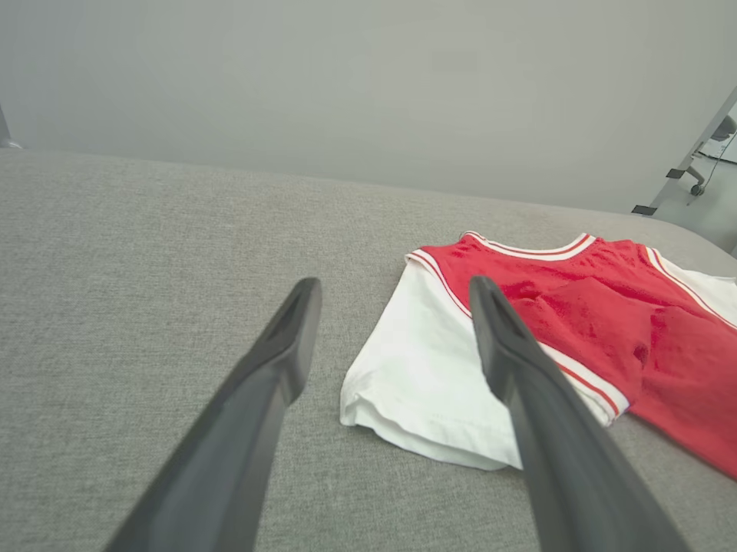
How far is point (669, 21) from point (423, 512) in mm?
772

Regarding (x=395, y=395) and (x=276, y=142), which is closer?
(x=395, y=395)

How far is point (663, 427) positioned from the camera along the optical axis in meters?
0.22

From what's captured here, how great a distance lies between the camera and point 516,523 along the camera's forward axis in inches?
6.75

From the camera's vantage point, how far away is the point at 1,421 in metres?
0.16

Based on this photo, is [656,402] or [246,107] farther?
[246,107]

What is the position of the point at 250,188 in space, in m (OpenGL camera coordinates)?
(-0.108, 0.081, -0.346)

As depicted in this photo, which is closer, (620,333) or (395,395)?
(395,395)

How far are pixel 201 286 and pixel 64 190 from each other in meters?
0.16

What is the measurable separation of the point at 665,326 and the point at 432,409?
18.9cm

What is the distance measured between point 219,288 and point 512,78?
0.57m

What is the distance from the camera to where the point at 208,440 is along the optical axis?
0.204 feet

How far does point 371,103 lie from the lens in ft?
1.88

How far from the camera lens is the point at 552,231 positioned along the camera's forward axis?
41.5 centimetres

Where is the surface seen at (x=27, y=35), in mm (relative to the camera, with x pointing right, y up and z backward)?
(-439, 309, -458)

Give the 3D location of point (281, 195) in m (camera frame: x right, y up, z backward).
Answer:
(-0.080, 0.076, -0.346)

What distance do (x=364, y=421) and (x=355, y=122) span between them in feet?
1.69

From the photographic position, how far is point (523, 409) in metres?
0.07

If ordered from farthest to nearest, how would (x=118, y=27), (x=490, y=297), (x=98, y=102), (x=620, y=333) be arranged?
(x=98, y=102)
(x=118, y=27)
(x=620, y=333)
(x=490, y=297)

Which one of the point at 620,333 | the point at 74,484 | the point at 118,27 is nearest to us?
the point at 74,484

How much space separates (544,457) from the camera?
0.06 m

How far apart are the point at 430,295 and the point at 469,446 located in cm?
9.5

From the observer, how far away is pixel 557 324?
23.0 centimetres
